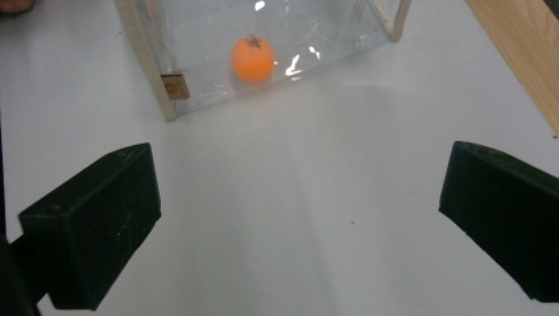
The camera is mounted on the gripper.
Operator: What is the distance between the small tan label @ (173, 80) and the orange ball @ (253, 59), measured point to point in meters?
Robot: approx 0.079 metres
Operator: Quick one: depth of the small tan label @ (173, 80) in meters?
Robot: Somewhere near 0.232 metres.
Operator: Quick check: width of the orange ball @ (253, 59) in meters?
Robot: I'd put it at 0.040 metres.
